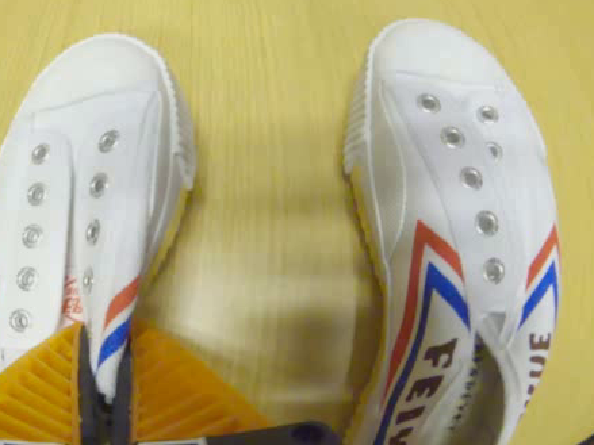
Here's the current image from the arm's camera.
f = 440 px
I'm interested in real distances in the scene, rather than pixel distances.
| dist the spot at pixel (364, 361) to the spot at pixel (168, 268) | 9.7 centimetres. |
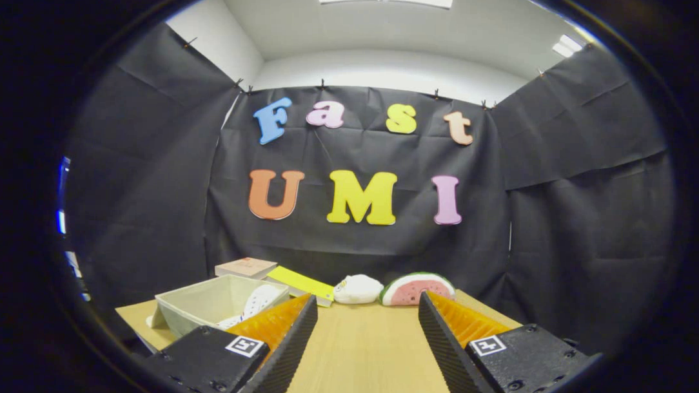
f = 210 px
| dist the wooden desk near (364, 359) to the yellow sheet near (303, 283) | 46.2 centimetres. |
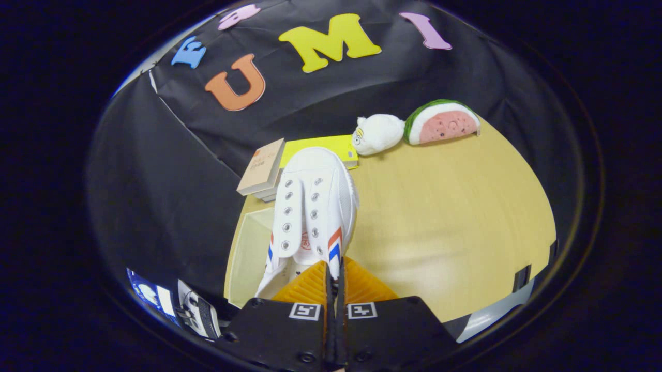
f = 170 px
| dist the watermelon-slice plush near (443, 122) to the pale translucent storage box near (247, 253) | 69.3 centimetres. |
